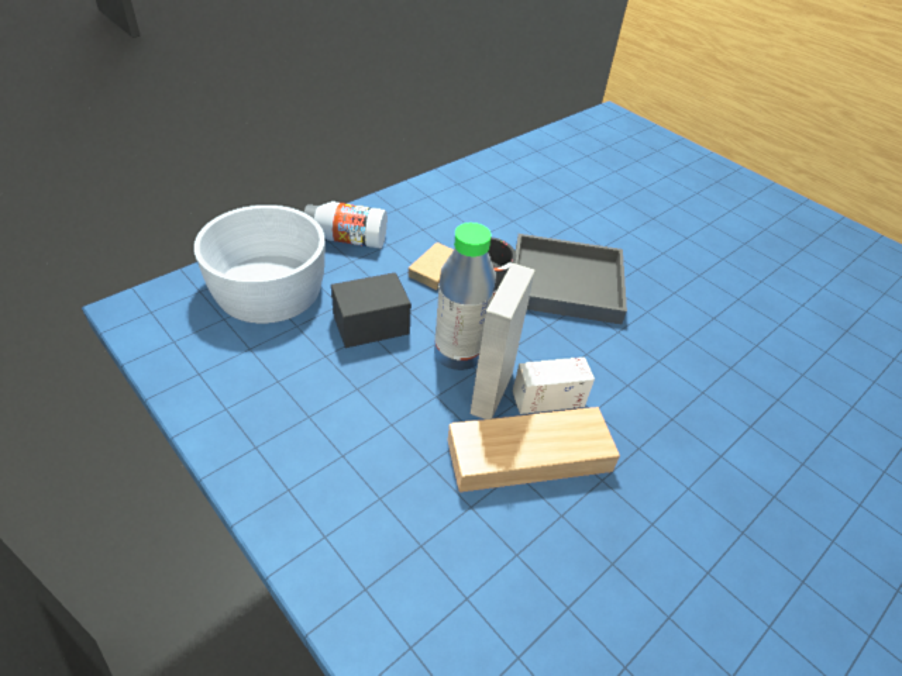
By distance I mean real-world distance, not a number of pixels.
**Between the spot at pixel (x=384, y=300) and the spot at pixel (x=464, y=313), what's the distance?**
3.7 in

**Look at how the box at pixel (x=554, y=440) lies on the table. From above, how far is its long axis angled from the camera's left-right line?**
11 deg

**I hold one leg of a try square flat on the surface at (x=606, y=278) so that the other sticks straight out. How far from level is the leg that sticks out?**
90 deg

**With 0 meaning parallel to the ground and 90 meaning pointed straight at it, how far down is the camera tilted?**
45 deg

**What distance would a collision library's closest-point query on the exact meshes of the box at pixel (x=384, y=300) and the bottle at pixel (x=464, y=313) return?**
1.1 in

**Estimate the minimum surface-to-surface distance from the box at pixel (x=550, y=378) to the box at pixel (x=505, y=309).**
0.3 in

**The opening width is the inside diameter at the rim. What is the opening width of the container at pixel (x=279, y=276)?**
4.6 in

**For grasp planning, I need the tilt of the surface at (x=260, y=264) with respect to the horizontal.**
1 deg

